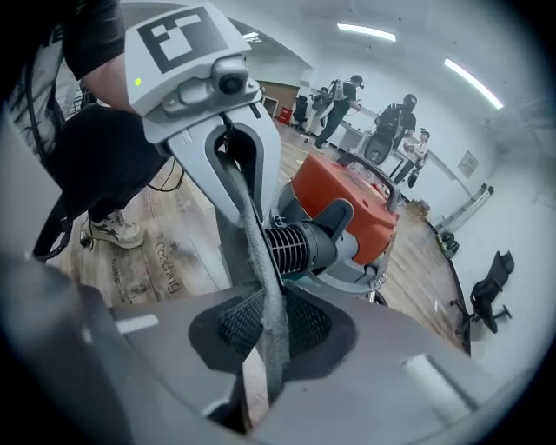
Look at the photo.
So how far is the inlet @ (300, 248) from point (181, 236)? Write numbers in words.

fifty-one centimetres

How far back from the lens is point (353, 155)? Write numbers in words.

twenty-three centimetres

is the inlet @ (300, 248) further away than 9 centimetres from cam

yes

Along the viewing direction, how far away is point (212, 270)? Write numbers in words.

forty-one centimetres

